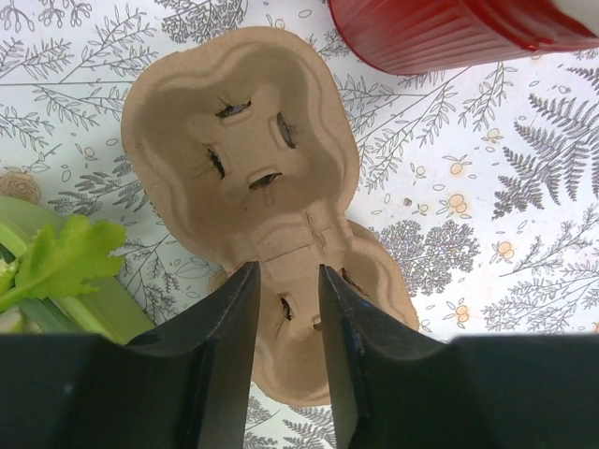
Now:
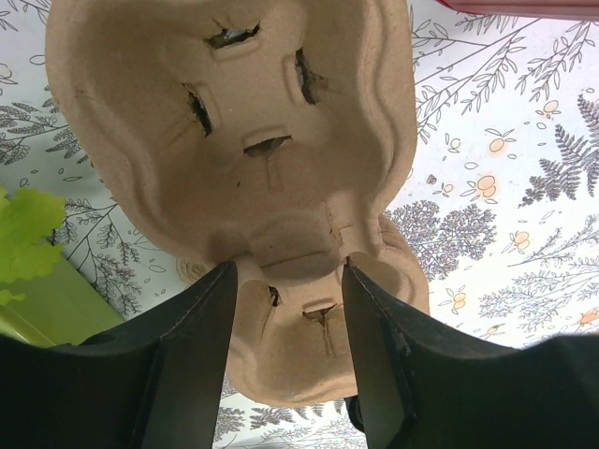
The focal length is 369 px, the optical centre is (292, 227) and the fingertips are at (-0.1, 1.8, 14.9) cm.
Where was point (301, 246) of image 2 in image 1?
[289, 243]
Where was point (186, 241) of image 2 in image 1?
[208, 245]
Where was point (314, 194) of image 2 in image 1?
[297, 204]
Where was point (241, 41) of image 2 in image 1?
[239, 112]
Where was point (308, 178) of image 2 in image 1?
[293, 195]
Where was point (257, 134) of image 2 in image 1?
[257, 173]
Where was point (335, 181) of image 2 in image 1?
[313, 195]
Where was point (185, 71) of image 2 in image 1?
[204, 135]
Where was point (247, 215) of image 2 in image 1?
[251, 225]
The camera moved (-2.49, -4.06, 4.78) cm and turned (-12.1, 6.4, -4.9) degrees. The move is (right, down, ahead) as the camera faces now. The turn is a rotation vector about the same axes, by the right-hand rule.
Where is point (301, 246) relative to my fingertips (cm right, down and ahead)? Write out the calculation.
Same point in image 1: (289, 243)
Lens distortion: small
Without the rotation = (289, 243) rotated by (12.1, -6.4, 4.9) degrees = (249, 162)
Parallax in y = 162 - 246 = -84 px
Pixels from centre = 162 - 227 = -65 px
Depth = (focal length * move down - pixels from centre * move ahead) / parallax = (369 * (-4.06) - (-65) * 4.78) / (-84) = (-1498.14 - (-310.7)) / (-84) = -1187.44 / (-84) = 14.1 cm
Right of the camera = (x - centre x) * depth / focal length = (301 - 292) * 14.1 / 369 = 0.3 cm
Down from the camera = (y - centre y) * depth / focal length = (246 - 227) * 14.1 / 369 = 0.7 cm
Offset = (right, down, depth) - fingertips = (0.3, 0.7, 14.1) - (-0.1, 1.8, 14.9) = (0.4, -1.1, -0.8) cm
Between the fingers? maybe
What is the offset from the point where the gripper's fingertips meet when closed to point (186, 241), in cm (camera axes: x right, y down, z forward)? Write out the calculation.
Same point in image 1: (208, 245)
Lens distortion: small
Without the rotation = (208, 245) rotated by (12.1, -6.4, 4.9) degrees = (164, 156)
Parallax in y = 156 - 241 = -85 px
Pixels from centre = 156 - 227 = -71 px
Depth = (focal length * move down - pixels from centre * move ahead) / parallax = (369 * (-4.06) - (-71) * 4.78) / (-85) = (-1498.14 - (-339.38)) / (-85) = -1158.76 / (-85) = 13.6 cm
Right of the camera = (x - centre x) * depth / focal length = (186 - 292) * 13.6 / 369 = -3.9 cm
Down from the camera = (y - centre y) * depth / focal length = (241 - 227) * 13.6 / 369 = 0.5 cm
Offset = (right, down, depth) - fingertips = (-3.9, 0.5, 13.6) - (-0.1, 1.8, 14.9) = (-3.8, -1.3, -1.3) cm
Between the fingers? no
